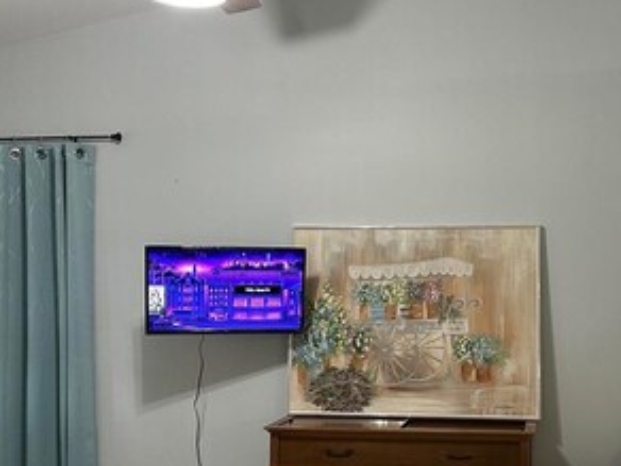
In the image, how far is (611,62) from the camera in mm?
4121

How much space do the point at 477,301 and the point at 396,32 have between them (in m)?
1.38

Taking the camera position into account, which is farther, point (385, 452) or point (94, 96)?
point (94, 96)

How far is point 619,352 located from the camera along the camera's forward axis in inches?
159

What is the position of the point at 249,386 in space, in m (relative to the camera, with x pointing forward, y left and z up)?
(4.48, 0.29, -0.76)

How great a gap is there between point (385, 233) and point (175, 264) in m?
1.00

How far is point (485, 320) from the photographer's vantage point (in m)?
4.16

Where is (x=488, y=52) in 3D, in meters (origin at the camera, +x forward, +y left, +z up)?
(4.28, -0.87, 0.88)

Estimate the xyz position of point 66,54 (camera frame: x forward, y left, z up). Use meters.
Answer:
(4.78, 1.22, 0.91)

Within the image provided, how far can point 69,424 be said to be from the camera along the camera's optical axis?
15.0ft

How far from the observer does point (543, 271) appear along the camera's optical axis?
163 inches

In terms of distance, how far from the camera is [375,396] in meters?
4.25

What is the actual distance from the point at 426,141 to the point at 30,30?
2.06 metres

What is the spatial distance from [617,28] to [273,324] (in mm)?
2164

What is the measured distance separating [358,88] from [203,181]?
91cm

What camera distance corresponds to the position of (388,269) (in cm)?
430

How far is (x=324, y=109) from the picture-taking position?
14.7ft

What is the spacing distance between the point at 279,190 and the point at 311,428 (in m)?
1.22

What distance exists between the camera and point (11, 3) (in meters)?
4.30

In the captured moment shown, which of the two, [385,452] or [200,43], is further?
[200,43]
